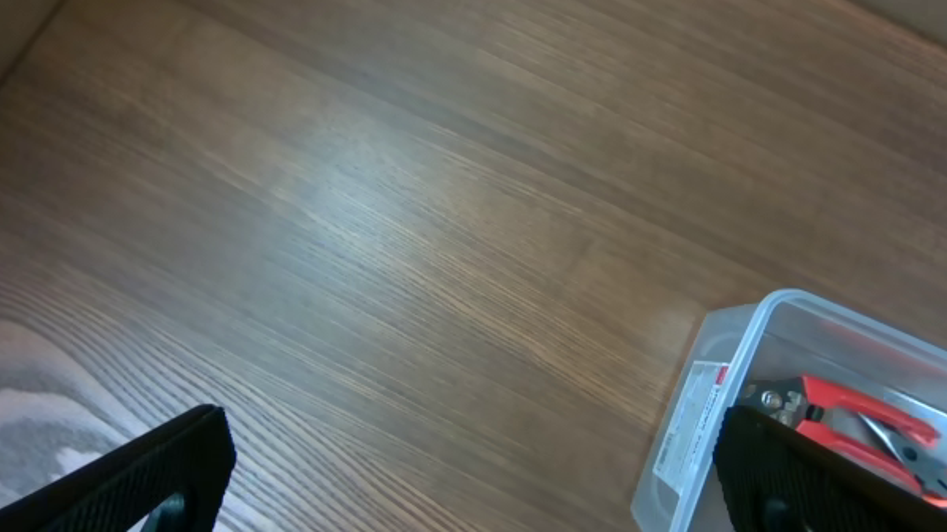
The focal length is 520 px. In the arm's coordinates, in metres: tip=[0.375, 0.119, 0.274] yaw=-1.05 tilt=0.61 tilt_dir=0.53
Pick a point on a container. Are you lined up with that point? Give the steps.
Container: at (824, 328)
Spot straight below the gripper: (480, 352)
Error right in the image ≈ 0.201 m
Error up in the image ≈ 0.019 m
Image right, in the arm's axes = (cos(yaw), sin(yaw)) = (cos(-1.05), sin(-1.05)) = (0.498, -0.867)
Image up, in the arm's axes = (-sin(yaw), cos(yaw)) = (0.867, 0.498)
Move = error right × image right + error up × image up = 0.201 × (0.498, -0.867) + 0.019 × (0.867, 0.498) = (0.117, -0.165) m
Goal = tip + move = (0.375, 0.119) + (0.117, -0.165) = (0.492, -0.046) m
Distance to move = √(0.117² + (-0.165)²) = 0.202 m
Lined up (within 0.02 m)? 0.202 ≥ 0.02, so no
